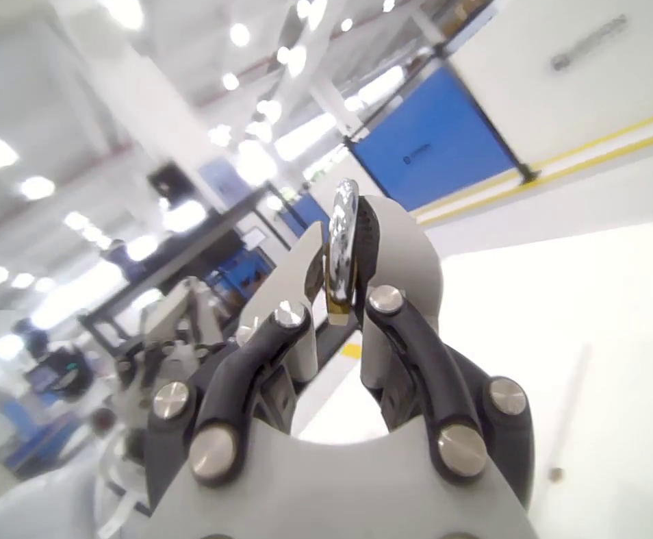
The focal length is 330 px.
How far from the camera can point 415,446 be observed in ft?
0.215

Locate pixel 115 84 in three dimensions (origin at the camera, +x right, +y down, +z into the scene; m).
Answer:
(-1.714, -1.476, 2.526)

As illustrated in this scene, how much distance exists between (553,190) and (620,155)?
38.9 centimetres

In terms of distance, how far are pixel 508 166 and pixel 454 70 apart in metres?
0.822

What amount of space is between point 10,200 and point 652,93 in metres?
6.071

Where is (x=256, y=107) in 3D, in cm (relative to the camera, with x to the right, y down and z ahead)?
(-117.9, -265.0, 519.8)

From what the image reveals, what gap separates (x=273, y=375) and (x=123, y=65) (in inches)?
133.39

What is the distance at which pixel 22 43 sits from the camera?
2.409 metres

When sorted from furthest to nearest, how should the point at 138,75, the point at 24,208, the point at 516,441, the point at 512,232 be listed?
the point at 24,208
the point at 138,75
the point at 512,232
the point at 516,441

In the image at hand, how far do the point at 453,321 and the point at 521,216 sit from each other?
1.775m

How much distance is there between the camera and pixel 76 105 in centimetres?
331.4

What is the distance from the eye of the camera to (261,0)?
3.468m

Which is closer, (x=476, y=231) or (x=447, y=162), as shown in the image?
(x=476, y=231)

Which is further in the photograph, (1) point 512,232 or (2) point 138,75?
(2) point 138,75

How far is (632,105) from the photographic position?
151.6 centimetres

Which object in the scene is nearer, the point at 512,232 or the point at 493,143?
the point at 512,232

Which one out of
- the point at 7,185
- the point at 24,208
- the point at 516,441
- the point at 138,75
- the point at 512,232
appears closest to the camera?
the point at 516,441

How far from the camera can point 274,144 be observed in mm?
5614

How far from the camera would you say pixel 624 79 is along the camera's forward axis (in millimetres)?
1455

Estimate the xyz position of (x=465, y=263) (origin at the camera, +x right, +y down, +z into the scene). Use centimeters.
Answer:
(28.8, -1.1, 67.2)

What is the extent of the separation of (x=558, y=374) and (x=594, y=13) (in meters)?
2.027

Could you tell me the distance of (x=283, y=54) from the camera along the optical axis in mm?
4591

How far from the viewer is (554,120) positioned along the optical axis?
1.871 m
